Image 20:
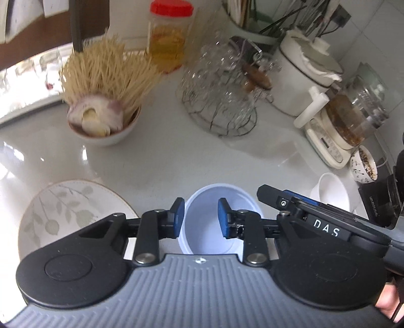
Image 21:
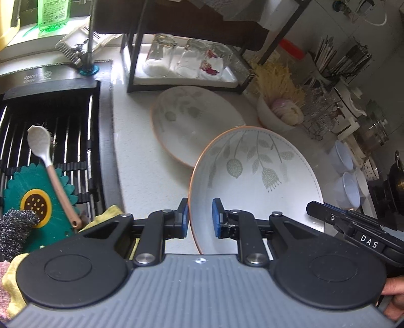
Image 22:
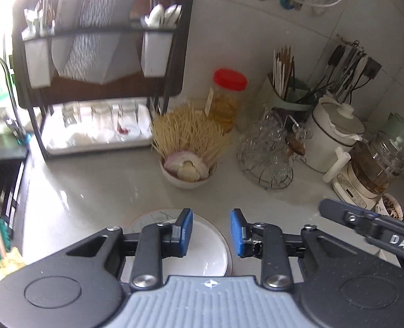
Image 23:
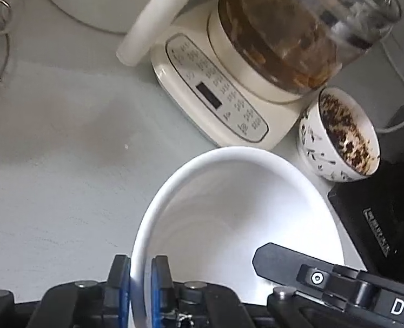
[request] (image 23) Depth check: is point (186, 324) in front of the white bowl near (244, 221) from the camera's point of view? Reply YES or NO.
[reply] YES
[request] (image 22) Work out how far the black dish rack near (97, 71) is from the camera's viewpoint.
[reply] Approximately 36.1 cm
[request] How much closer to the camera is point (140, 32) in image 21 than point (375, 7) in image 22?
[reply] 25.0 cm
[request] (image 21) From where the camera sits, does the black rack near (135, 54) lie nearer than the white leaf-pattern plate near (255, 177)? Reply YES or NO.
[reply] NO
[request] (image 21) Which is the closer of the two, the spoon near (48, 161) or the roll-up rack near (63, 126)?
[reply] The spoon
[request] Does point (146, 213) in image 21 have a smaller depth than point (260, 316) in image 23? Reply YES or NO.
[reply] NO
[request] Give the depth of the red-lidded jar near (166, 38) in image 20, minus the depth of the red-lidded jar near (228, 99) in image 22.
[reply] -23.6 cm
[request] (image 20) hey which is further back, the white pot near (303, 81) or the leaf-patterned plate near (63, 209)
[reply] The white pot
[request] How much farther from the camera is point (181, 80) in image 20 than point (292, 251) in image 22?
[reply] 31.2 cm
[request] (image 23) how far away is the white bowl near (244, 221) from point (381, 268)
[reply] Approximately 39.0 cm
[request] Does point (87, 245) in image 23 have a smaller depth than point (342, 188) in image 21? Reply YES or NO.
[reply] YES
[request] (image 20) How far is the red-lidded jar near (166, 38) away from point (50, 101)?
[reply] Approximately 27.4 cm
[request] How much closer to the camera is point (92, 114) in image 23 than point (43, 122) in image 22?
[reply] 6.6 cm
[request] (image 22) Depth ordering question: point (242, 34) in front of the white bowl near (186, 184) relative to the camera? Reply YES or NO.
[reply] NO
